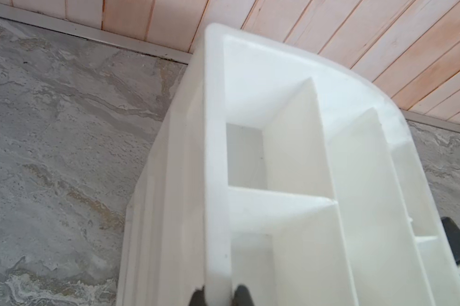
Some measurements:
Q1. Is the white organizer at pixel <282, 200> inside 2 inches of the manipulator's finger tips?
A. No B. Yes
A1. A

